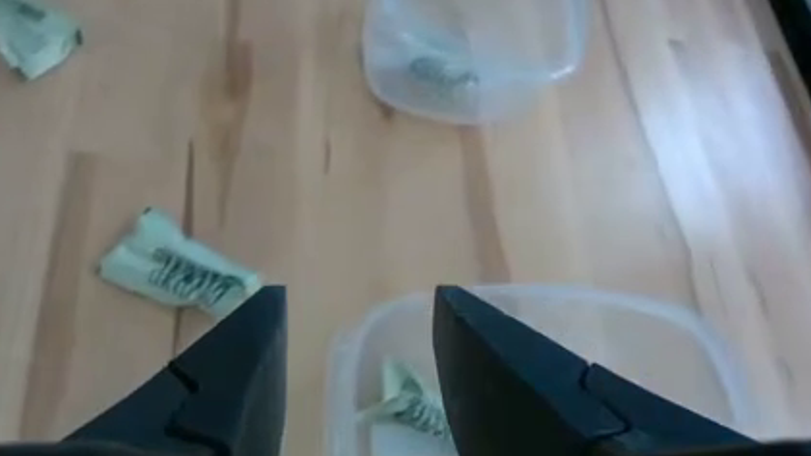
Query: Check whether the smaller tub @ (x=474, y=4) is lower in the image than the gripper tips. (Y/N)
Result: N
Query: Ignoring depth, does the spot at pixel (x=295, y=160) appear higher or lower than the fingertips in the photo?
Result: higher
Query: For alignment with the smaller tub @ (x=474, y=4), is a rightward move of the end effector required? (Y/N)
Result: Y
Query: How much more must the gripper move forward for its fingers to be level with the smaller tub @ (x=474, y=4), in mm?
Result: 244 millimeters
